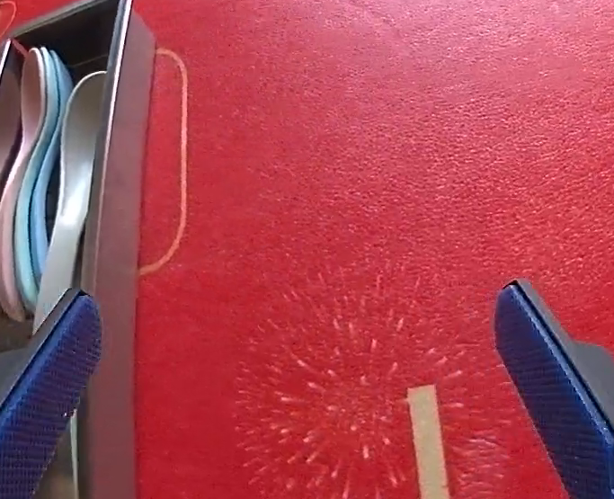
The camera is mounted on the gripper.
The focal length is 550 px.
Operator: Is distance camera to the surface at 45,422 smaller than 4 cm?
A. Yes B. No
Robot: B
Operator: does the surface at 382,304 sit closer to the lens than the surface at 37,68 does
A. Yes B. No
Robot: A
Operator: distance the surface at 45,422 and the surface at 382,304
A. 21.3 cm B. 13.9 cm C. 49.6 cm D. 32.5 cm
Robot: B
